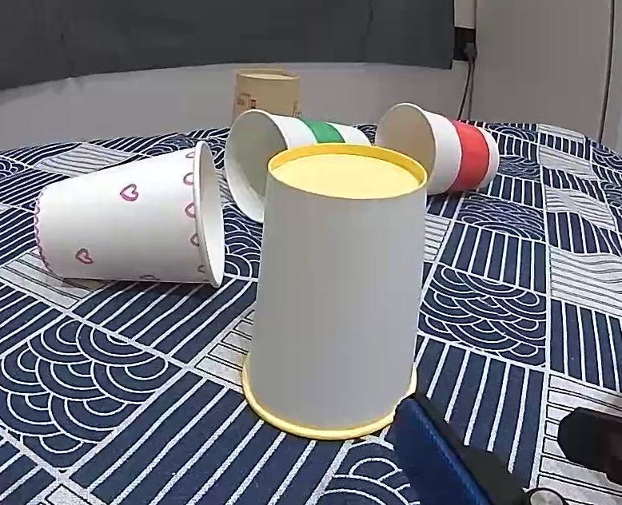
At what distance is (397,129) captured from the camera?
0.377 m

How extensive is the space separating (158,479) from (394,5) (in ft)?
3.792

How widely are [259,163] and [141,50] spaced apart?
0.770 m

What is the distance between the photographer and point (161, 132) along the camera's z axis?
1030 millimetres

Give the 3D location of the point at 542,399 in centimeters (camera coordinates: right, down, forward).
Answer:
(10.8, 6.3, 19.7)

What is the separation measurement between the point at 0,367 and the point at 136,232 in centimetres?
8.9

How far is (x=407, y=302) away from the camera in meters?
0.163

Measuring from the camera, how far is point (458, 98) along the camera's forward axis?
1222mm

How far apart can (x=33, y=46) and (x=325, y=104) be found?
0.674 meters

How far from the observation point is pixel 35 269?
252mm

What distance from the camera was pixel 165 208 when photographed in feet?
0.704

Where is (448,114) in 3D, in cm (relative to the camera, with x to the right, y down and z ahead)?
(37.5, -35.6, 123.0)

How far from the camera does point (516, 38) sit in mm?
1015

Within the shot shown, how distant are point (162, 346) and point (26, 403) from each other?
66 mm

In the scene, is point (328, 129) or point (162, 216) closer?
point (162, 216)

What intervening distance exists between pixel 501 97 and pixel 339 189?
1144mm

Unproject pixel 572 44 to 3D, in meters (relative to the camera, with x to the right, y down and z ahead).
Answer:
(0.571, -0.418, 0.853)

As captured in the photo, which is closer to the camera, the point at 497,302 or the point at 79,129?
the point at 497,302

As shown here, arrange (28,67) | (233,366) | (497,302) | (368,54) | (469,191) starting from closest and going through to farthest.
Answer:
1. (233,366)
2. (497,302)
3. (469,191)
4. (28,67)
5. (368,54)

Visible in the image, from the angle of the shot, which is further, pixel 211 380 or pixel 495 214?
pixel 495 214

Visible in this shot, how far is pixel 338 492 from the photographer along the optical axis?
0.496ft

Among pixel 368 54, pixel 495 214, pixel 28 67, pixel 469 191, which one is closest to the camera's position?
pixel 495 214

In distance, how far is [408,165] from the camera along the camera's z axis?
0.161 m
